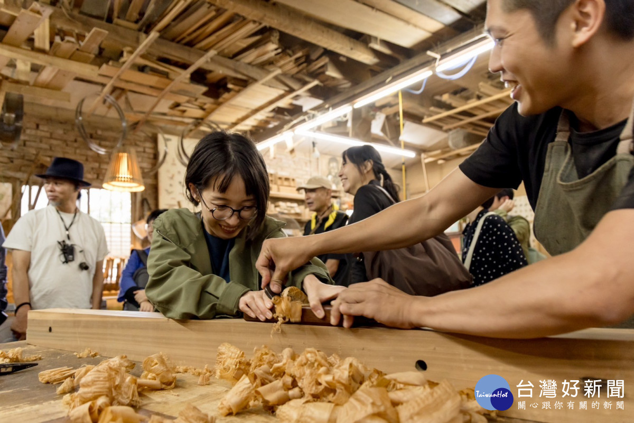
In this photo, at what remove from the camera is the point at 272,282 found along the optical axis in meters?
1.30

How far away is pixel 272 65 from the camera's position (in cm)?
511

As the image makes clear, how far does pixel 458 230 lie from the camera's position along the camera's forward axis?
7238 mm

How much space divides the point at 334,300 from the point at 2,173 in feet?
21.4

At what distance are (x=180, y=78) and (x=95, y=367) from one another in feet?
13.5

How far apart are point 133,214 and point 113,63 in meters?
3.14

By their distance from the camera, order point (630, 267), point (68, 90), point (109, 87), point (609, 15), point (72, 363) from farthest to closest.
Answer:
point (68, 90), point (109, 87), point (72, 363), point (609, 15), point (630, 267)

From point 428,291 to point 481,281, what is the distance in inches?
27.0

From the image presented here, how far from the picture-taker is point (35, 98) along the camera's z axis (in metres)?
5.95

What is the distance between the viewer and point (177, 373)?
1.21 m

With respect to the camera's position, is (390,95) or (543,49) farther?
(390,95)

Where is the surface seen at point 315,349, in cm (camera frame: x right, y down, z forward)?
(0, 31, 98)

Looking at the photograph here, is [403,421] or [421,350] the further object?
[421,350]

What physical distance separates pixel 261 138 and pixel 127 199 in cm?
239

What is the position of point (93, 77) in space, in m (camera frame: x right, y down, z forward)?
(-2.29, -1.37, 4.41)

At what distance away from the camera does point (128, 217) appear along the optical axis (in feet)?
22.8

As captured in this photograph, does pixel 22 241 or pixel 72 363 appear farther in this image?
pixel 22 241

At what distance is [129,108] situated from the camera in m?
5.48

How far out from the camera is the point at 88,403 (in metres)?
0.84

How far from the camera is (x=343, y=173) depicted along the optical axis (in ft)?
10.2

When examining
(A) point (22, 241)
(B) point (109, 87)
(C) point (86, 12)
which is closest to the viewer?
(A) point (22, 241)

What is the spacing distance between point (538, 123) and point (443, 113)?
210 inches

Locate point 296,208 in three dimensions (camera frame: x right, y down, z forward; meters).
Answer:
(-0.40, -0.07, 8.32)
